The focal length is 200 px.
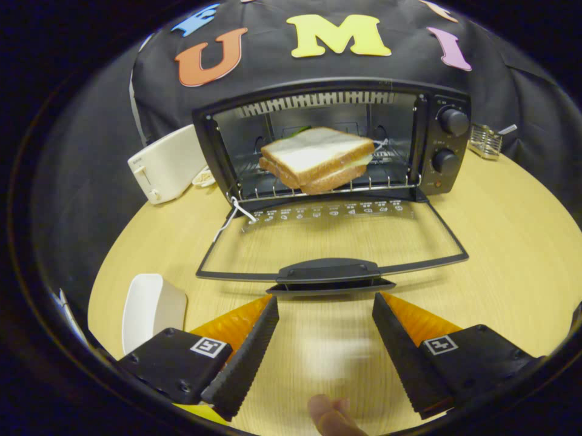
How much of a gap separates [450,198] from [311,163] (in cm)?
22.7

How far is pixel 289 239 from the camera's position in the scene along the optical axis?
9.47 inches

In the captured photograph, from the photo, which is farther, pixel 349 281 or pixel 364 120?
pixel 364 120

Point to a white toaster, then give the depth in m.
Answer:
[166,165], 0.360 m

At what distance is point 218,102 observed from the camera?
168 millimetres

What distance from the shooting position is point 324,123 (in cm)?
35.2

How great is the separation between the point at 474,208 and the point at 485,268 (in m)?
0.122

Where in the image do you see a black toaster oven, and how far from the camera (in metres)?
[445, 142], 0.162 metres

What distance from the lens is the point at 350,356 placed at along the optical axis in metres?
0.116

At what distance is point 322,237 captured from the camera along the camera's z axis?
232 millimetres

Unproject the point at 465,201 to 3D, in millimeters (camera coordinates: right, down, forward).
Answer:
(262, -34, 215)

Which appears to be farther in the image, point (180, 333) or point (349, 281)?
point (349, 281)

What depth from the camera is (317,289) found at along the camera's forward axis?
0.145 meters

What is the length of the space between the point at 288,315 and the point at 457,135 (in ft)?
0.922

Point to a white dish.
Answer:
(151, 309)

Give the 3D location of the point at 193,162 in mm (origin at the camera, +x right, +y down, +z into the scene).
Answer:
(-256, -163, 451)

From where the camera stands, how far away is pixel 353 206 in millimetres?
262

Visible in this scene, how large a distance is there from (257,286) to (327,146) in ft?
0.597

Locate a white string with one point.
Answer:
[230,218]

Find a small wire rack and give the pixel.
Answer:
(486, 141)

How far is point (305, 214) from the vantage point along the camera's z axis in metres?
0.270

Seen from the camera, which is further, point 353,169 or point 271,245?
point 271,245
